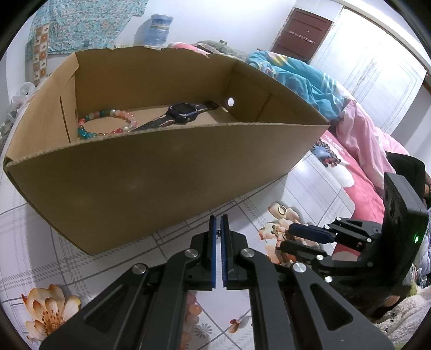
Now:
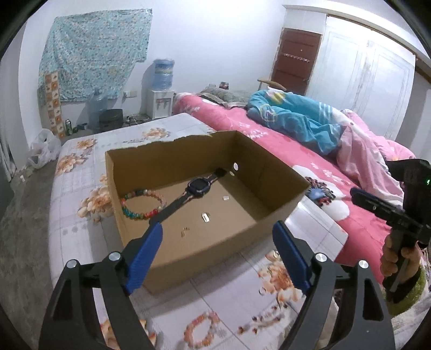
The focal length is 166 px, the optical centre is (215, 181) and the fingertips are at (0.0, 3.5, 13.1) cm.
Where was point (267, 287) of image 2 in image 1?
[271, 254]
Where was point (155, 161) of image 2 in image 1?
[132, 71]
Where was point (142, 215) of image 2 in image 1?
[100, 135]
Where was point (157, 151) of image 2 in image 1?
[138, 59]
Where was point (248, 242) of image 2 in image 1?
[248, 186]
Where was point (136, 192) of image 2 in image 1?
[100, 112]
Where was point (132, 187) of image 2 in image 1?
[97, 106]
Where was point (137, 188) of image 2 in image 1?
[104, 107]
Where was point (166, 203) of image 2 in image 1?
[136, 125]
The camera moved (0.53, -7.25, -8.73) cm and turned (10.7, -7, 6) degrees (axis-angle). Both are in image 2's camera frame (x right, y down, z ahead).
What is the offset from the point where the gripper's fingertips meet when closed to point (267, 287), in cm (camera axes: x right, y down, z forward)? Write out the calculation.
In image 1: (271, 254)
Lens distortion: too large to triangulate
Estimated depth ≈ 22.3 cm
Right of the camera ≈ 8.5 cm
Down from the camera ≈ 17.3 cm
Offset = (right, down, depth) - fingertips = (8.5, 17.3, 22.3) - (0.0, 3.5, 13.1) = (8.5, 13.8, 9.2) cm
If I closed now, would that point be between the fingertips? no
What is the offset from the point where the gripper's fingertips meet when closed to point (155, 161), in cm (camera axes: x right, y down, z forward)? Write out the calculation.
In image 1: (132, 71)
Lens distortion: too large to triangulate
Estimated depth ≈ 30.9 cm
Right of the camera ≈ -11.8 cm
Down from the camera ≈ -4.0 cm
Offset = (right, down, depth) - fingertips = (-11.8, -4.0, 30.9) - (0.0, 3.5, 13.1) = (-11.8, -7.5, 17.8) cm
If I closed now, would that point be between the fingertips? no
